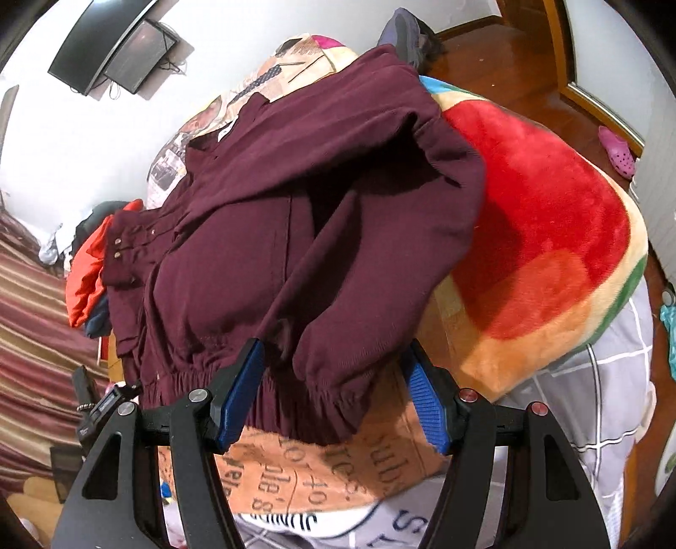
**Please tell me the depth of the surface at (333, 355) as seen from the camera.**
Approx. 10.6 centimeters.

**please estimate depth for the surface at (393, 127)**
Approx. 9.9 centimeters.

**The surface at (170, 410) is how far from the camera?**
Approx. 6.5 centimeters.

**Find out if the surface at (143, 145) is farther than 200 centimeters from the camera
Yes or no?**
No.

**Depth estimate for the surface at (472, 211), please.**
Approx. 8.8 centimeters.

**Need depth of the surface at (331, 150) from the camera.**
Approx. 11.7 centimeters.

**what's the real distance the surface at (452, 432) to the surface at (331, 150)**
Approx. 12.6 centimeters.

**How far is the surface at (452, 432) from where the picture was taken?**
Approx. 5.9 centimeters.

